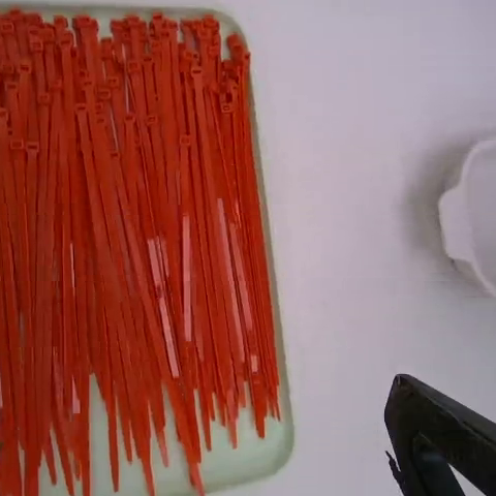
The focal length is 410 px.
Work out how far the pale tray at (x=275, y=450) is from the camera's viewpoint. Reply in plain English. -> The camera is separated from the pale tray at (x=275, y=450) by 12.9 inches.
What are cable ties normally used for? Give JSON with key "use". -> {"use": "bundling and securing cables or other items"}
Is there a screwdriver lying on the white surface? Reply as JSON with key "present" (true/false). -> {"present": false}
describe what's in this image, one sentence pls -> A pale tray filled with many red cable ties sits on a white surface, with part of a white container at the right edge and a black gripper part at the lower right.
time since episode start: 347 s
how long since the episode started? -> 347 s
